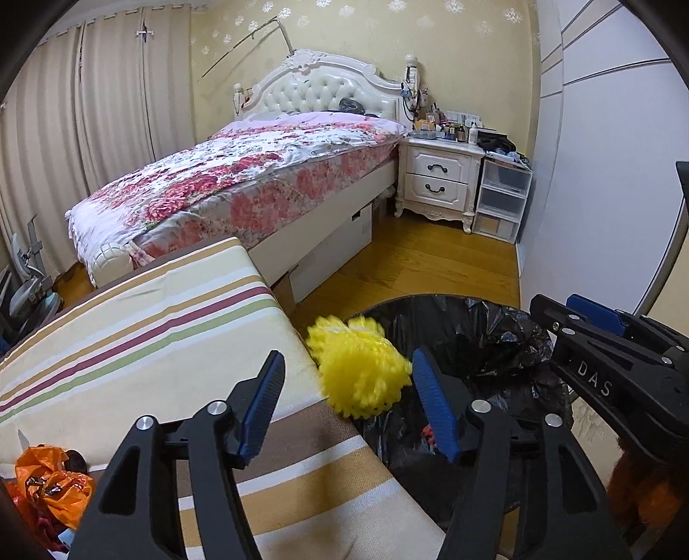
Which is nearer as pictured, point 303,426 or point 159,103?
point 303,426

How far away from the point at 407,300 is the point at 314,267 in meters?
0.860

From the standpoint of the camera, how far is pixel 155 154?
1.986 metres

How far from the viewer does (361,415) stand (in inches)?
5.33

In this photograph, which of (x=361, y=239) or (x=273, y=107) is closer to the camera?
(x=361, y=239)

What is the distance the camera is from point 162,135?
196.2 centimetres

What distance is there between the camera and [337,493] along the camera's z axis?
105 mm

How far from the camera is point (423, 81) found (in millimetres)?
1447

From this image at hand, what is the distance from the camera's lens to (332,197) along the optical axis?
1039 mm

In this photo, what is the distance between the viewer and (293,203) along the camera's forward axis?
0.838 meters

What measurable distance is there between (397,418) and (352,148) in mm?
1075

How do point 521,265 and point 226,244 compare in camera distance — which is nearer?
point 226,244

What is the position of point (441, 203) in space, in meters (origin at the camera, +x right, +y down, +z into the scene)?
(0.600, -0.548, 1.565)

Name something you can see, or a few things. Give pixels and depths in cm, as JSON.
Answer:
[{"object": "floral cover", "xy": [241, 176], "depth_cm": 63.9}, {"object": "black plastic bag", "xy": [473, 344], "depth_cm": 30.2}]

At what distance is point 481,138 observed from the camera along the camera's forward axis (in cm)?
136.4

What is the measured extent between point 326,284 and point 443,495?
1.110 m

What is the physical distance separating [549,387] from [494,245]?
151.9 cm

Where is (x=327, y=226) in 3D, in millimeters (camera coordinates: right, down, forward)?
(-88, -262, 1079)
